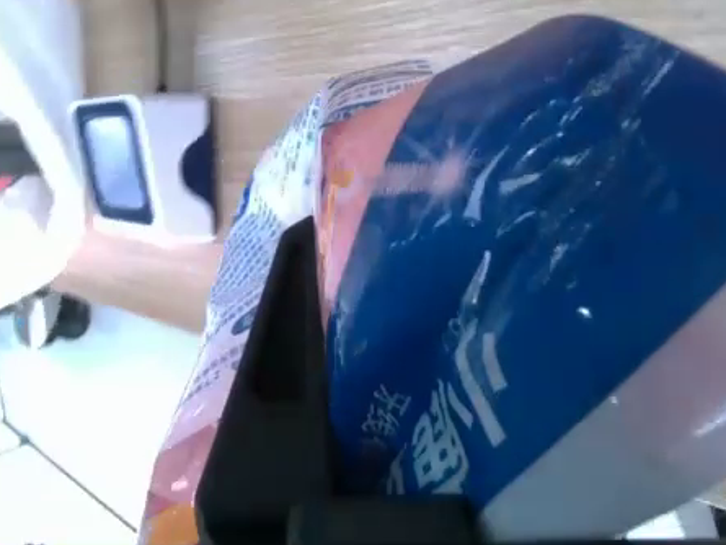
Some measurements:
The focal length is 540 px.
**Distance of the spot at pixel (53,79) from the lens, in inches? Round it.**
18 inches.

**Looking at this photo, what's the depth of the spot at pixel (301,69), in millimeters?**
343 millimeters.

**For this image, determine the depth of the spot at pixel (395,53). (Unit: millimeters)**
304 millimeters.

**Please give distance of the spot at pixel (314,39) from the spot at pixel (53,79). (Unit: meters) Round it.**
0.28 meters.

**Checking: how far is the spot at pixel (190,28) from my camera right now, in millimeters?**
395 millimeters.

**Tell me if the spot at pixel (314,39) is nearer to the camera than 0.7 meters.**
Yes.

